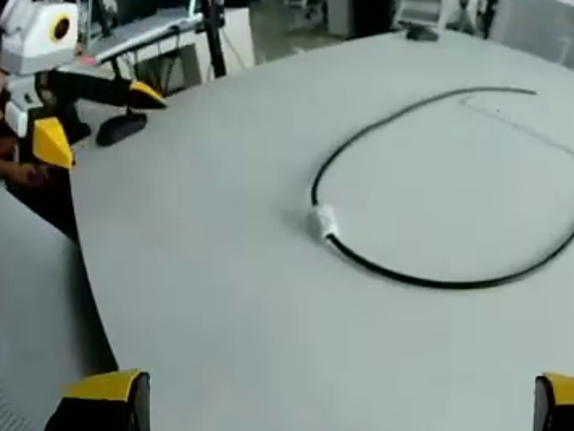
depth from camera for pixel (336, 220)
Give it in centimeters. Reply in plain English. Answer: In this image, the depth of pixel (336, 220) is roughly 31.3 centimeters.
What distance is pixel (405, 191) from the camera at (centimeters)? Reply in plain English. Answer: From the look of it, pixel (405, 191) is 33.4 centimeters from the camera.
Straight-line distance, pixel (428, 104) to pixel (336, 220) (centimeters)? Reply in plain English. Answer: Going straight from pixel (428, 104) to pixel (336, 220) covers 31.2 centimeters.
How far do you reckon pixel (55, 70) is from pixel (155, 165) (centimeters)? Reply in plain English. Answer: The straight-line distance between pixel (55, 70) and pixel (155, 165) is 20.2 centimeters.
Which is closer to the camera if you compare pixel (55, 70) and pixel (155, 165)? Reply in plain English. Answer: Comparing pixel (55, 70) with pixel (155, 165), the nearer to the camera is pixel (55, 70).
